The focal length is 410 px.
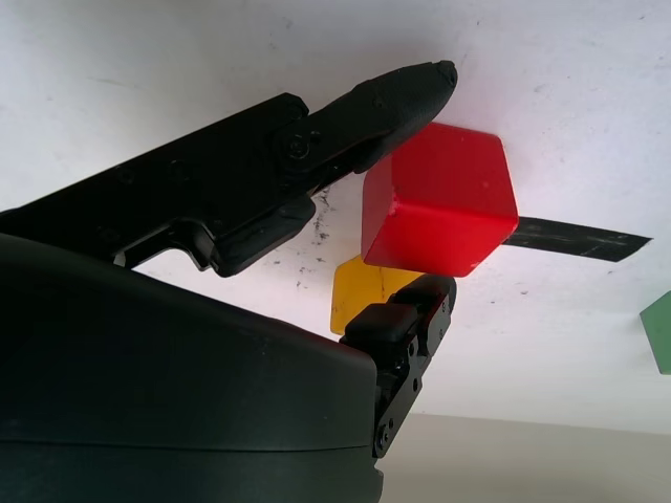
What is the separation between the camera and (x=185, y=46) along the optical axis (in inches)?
5.81

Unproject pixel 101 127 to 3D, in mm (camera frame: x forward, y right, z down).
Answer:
(184, -109, -57)

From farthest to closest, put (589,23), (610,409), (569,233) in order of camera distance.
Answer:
(610,409)
(569,233)
(589,23)

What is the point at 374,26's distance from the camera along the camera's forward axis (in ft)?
0.45

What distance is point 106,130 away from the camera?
0.611 ft

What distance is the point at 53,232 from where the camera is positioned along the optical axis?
0.221 ft

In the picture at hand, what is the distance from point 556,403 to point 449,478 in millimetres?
546

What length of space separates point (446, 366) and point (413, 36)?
0.42 meters

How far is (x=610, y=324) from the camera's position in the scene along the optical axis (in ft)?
1.14

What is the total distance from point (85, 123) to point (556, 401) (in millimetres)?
690

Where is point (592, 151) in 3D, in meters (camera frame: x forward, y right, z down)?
(0.178, 0.108, -0.044)

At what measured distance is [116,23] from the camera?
141 mm

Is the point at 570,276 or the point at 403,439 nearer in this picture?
the point at 570,276

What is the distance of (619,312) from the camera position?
0.32 metres

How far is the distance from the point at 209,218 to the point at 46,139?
16.8 centimetres

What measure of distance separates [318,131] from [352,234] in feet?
0.52

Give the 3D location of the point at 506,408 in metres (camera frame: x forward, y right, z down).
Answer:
(0.690, 0.275, 0.262)

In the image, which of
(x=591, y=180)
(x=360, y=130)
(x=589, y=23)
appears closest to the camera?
(x=360, y=130)

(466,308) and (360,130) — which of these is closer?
(360,130)

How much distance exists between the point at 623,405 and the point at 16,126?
783mm

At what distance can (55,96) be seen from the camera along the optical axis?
0.560 feet

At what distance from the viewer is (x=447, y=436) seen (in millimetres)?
1114

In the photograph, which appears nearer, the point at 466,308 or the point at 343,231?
the point at 343,231
